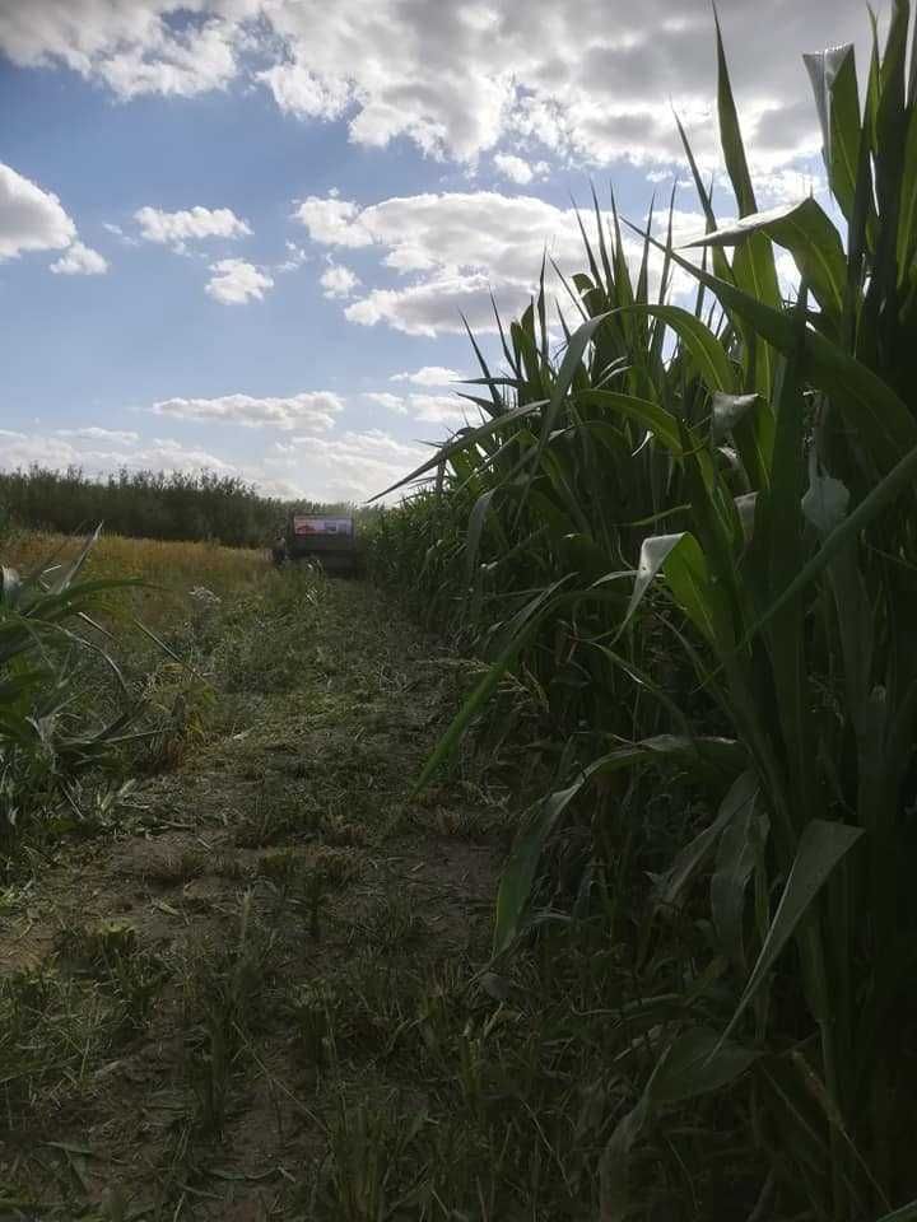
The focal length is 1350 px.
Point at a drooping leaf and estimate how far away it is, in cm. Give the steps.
Pixel: (797, 895)
Endpoints: (724, 1038), (836, 824)
Apparent size = sqrt((836 - 724)**2 + (1038 - 824)**2) = 242 px
Actual size ~ 36.0 cm
Depth = focal length * actual size / apparent size = 1350 * 36.0 / 242 = 200.8 cm
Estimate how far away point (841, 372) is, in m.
1.996
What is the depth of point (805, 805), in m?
2.246
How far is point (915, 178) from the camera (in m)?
2.137
